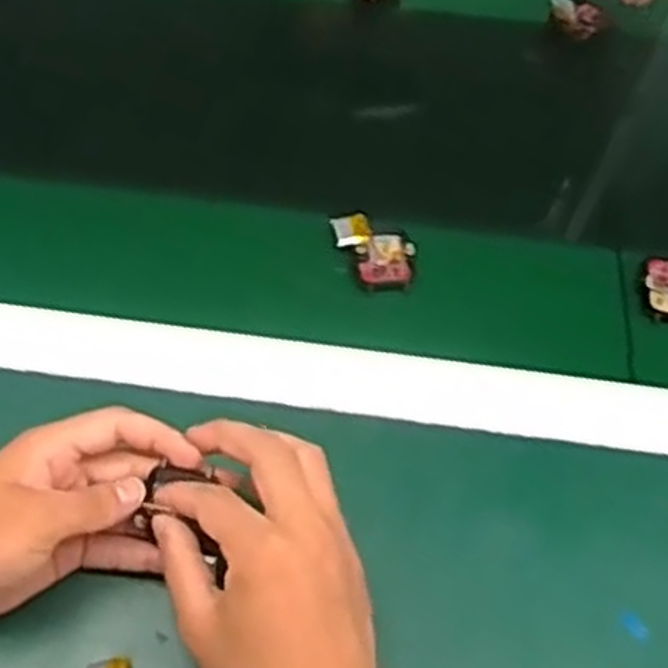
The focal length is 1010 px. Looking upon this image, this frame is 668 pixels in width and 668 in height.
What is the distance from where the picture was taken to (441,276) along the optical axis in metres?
0.613

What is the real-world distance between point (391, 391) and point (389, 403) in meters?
0.011

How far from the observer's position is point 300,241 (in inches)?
23.79

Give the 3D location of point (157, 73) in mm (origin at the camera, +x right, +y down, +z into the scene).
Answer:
(-235, -347, 1299)

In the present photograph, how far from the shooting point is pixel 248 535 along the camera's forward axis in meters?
0.417

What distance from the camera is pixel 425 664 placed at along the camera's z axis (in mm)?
509

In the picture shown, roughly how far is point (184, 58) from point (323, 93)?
189mm

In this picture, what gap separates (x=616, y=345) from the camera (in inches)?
23.77

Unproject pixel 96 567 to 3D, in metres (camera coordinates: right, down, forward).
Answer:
(-0.116, 0.113, 0.487)

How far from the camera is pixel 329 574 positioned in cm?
42.4

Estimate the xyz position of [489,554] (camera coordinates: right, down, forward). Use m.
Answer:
(0.078, 0.112, 0.537)

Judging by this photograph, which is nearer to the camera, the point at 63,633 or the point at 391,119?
the point at 63,633

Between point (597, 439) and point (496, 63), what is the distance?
751mm

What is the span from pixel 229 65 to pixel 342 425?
84.1 cm

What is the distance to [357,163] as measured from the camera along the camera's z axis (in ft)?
4.335

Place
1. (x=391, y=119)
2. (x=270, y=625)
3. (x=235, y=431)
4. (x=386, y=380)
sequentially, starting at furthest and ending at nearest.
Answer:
(x=391, y=119), (x=386, y=380), (x=235, y=431), (x=270, y=625)

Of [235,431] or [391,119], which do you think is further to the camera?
[391,119]

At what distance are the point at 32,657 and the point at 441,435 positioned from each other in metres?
0.237

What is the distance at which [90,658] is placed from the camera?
1.564 ft

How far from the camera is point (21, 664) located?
1.546 feet

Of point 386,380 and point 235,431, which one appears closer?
point 235,431

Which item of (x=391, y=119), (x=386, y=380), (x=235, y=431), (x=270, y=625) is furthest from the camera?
(x=391, y=119)

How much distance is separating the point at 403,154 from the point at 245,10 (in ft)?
0.894
